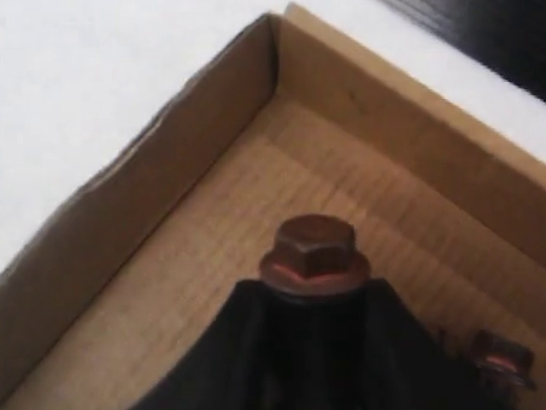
**Question:** Can you tell if pixel (x=52, y=15) is more than 300 millimeters away from the camera? (yes/no)
**Answer:** No.

**Question:** Depth of the held bolt @ (x=312, y=256) from the viewer?
**Answer:** 103 millimeters.

**Question:** what is distance of pixel (x=438, y=113) to the camera
**Answer:** 144 millimeters.

**Question:** How far back from the lens is pixel (x=22, y=85)?
**Answer:** 192 millimeters.

**Question:** For this image, determine the depth of pixel (x=134, y=331).
**Answer:** 174 millimeters.

**Question:** camera to pixel (x=191, y=318) distance pls
**Answer:** 174 millimeters.

**Question:** How far is pixel (x=245, y=9) from where the picture was taken?
**Answer:** 194 millimeters.

**Question:** Tell me how far into the scene pixel (x=316, y=384) sits, measured from the camera.
**Answer:** 109 millimeters.

